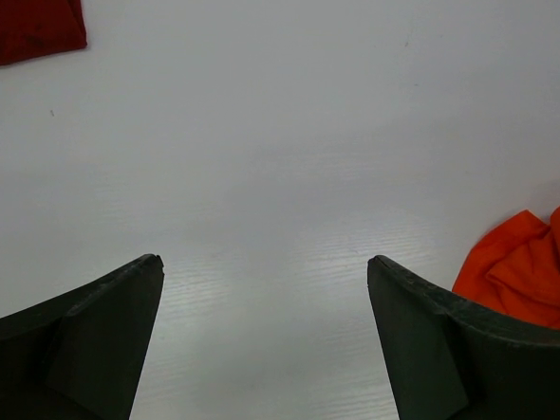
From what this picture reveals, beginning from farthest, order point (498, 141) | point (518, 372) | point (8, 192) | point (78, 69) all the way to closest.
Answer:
point (498, 141) > point (78, 69) > point (8, 192) > point (518, 372)

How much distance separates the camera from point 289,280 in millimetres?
319

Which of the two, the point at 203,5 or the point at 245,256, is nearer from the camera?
the point at 245,256

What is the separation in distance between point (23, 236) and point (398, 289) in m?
0.32

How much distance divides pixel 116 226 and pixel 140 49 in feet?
0.58

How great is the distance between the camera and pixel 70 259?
0.30 meters

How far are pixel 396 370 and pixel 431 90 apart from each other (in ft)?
1.15

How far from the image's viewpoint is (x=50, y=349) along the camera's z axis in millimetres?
77

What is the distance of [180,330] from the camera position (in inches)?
11.73

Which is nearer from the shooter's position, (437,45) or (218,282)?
(218,282)

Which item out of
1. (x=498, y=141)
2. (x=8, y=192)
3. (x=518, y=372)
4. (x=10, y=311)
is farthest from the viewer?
(x=498, y=141)

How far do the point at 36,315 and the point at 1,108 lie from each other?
1.096 feet

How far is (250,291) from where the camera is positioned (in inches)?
12.31

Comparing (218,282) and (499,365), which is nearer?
(499,365)

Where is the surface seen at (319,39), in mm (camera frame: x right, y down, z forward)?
(41, -179, 392)

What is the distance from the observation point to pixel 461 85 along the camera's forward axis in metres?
0.40

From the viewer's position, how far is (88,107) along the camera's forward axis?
0.34 meters

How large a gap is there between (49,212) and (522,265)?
0.41 m

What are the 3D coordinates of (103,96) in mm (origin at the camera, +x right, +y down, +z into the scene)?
(-164, -106, 348)

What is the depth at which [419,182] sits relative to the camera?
1.179 feet

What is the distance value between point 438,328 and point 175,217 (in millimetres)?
272

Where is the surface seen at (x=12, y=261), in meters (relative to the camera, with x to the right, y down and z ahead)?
(-0.218, 0.042, 0.298)

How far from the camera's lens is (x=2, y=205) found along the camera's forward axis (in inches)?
12.19
